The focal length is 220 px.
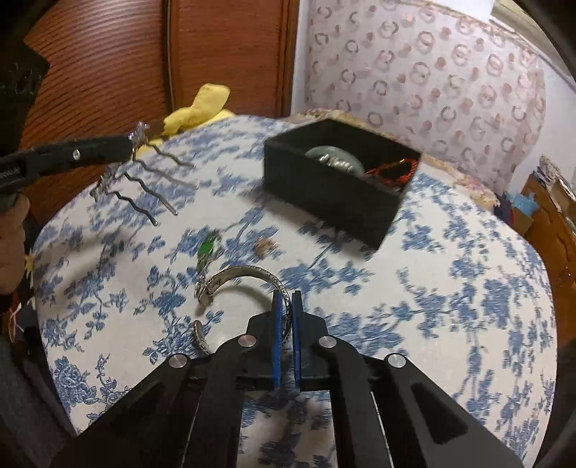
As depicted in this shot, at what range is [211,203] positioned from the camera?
0.209 m

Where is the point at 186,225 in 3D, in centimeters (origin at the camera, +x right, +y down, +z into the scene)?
(-9.2, -1.6, 18.8)

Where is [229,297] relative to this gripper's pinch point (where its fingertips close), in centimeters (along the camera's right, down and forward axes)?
(-4.0, 0.0, 1.5)

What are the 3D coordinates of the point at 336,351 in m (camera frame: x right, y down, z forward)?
(0.018, 0.039, 0.072)

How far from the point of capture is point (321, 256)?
0.172 meters

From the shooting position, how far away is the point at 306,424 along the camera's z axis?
9.1cm

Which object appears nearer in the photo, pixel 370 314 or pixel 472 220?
pixel 370 314

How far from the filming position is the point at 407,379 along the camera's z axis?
5.4 centimetres

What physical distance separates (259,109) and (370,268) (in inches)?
48.46

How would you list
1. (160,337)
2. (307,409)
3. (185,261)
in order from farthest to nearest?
(185,261) > (160,337) > (307,409)

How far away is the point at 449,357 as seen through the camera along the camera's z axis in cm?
11.2

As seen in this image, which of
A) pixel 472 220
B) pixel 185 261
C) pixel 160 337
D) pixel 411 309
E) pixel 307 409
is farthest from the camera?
pixel 472 220

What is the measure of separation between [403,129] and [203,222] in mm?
2062

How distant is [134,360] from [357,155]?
306 millimetres

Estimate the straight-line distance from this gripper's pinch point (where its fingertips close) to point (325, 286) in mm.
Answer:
37

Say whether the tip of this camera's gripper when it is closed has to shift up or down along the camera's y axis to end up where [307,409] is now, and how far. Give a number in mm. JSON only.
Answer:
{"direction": "down", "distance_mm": 56}

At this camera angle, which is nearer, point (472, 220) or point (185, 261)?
point (185, 261)

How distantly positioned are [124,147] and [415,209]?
280 mm

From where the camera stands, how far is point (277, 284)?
13.1 cm

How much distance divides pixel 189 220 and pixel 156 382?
16.2 cm

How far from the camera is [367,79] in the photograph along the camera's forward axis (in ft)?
4.895

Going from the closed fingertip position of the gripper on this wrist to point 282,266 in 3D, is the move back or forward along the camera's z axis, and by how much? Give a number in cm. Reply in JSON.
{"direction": "forward", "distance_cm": 3.5}

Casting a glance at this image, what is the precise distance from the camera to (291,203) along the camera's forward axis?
0.688 ft

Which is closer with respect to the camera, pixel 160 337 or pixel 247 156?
pixel 160 337

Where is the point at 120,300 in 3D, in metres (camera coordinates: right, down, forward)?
(-0.129, 0.044, 0.132)

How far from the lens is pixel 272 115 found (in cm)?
120.9

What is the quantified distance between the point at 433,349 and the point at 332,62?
229.3 centimetres
